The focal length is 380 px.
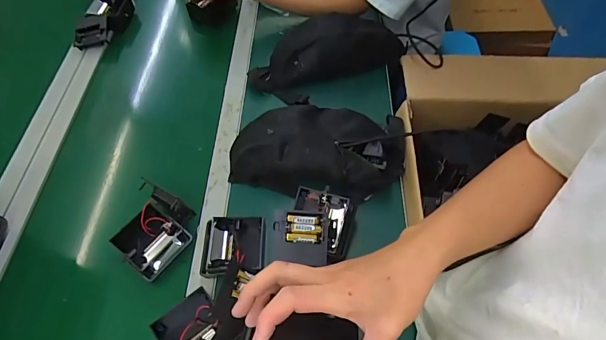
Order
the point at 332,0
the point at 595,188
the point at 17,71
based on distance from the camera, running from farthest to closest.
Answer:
1. the point at 17,71
2. the point at 332,0
3. the point at 595,188

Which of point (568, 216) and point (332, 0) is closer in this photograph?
point (568, 216)

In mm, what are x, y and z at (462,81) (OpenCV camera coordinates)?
(319, -177, 772)

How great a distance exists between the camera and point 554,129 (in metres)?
0.345

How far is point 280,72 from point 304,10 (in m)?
0.208

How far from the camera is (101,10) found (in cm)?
91.3

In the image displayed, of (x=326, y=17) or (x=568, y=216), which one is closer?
(x=568, y=216)

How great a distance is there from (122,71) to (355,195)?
683mm

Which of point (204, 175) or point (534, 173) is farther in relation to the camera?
point (204, 175)

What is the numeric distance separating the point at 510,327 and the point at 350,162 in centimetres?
35.5

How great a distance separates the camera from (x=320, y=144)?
2.045 ft

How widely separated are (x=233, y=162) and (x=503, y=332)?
1.553 feet

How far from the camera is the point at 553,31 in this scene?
5.088 ft

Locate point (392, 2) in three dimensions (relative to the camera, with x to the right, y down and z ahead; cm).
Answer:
(18.6, -34.7, 79.7)

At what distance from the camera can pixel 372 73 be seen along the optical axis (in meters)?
0.819

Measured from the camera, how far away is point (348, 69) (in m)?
0.811

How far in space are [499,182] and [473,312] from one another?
4.90 inches

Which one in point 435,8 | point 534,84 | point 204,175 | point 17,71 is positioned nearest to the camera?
point 204,175

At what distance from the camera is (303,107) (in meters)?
0.693

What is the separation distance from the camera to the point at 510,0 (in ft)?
5.215

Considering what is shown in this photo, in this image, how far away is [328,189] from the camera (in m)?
0.621

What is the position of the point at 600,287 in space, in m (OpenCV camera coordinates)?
(0.184, 0.073, 0.238)

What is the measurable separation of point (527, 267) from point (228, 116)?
590 millimetres
